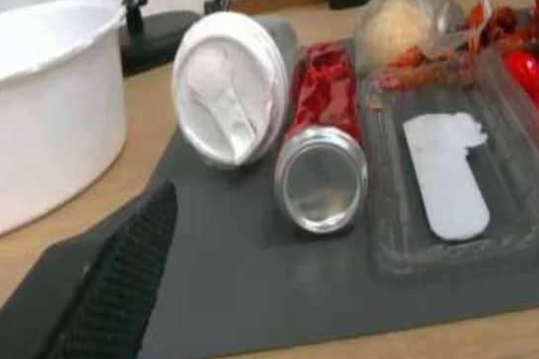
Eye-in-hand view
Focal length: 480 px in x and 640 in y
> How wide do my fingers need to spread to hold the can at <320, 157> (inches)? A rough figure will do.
2in.
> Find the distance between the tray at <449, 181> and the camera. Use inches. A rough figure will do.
12in.
